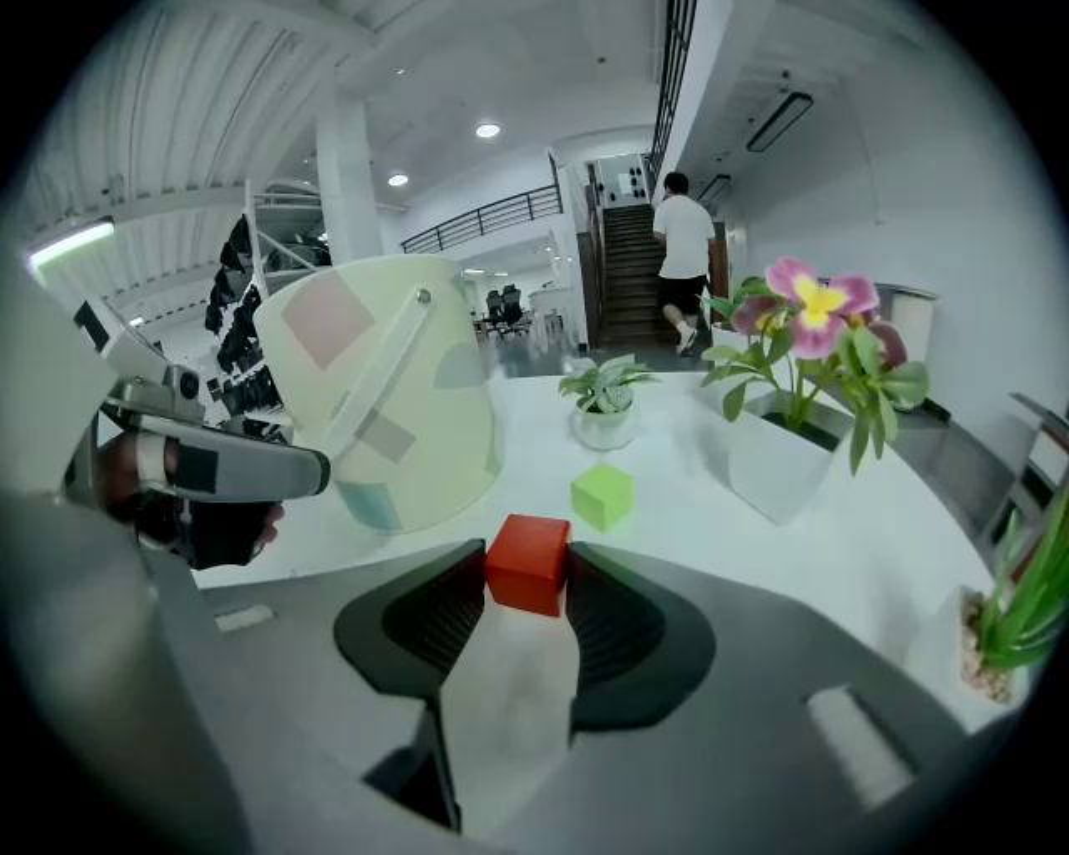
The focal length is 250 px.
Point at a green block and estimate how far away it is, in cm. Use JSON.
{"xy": [602, 496], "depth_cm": 14.3}
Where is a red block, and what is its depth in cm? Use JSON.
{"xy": [530, 560], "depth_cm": 9.5}
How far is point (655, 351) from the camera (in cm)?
232.0
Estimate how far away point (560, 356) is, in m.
2.795
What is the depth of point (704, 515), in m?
0.144
